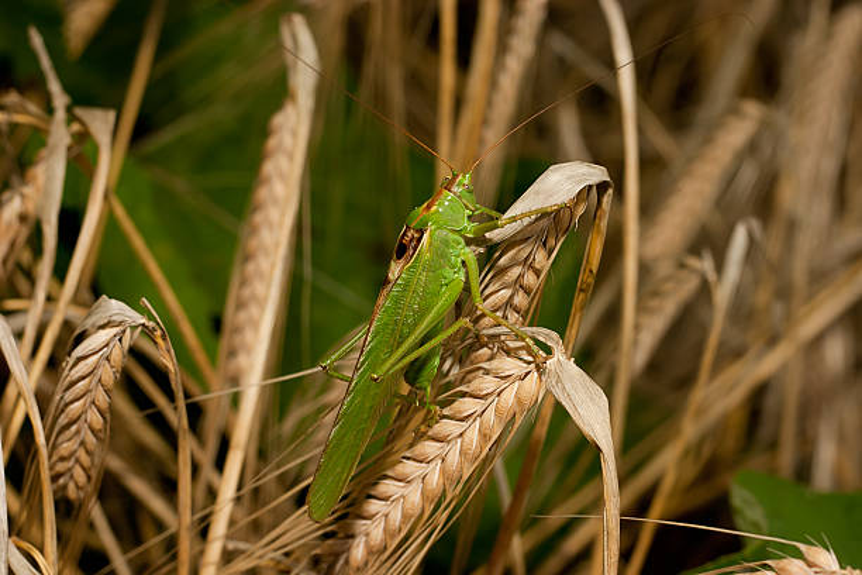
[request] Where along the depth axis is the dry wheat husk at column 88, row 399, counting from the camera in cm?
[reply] approximately 13.3cm
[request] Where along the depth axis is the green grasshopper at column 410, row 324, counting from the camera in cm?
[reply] approximately 14.5cm
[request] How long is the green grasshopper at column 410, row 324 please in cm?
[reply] approximately 5.6cm
